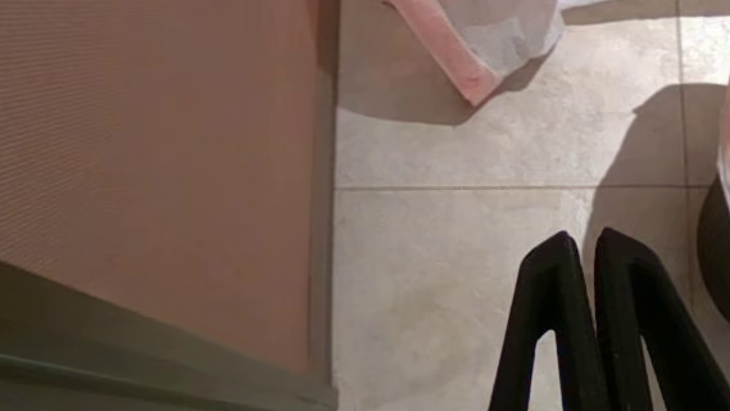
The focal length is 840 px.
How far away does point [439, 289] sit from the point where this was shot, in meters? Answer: 0.713 meters
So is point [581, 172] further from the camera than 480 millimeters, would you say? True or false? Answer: true
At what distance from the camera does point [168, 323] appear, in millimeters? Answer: 352 millimeters
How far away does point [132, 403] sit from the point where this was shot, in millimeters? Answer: 389 millimeters
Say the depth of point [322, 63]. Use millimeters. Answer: 734 millimeters
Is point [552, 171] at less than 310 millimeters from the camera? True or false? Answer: false
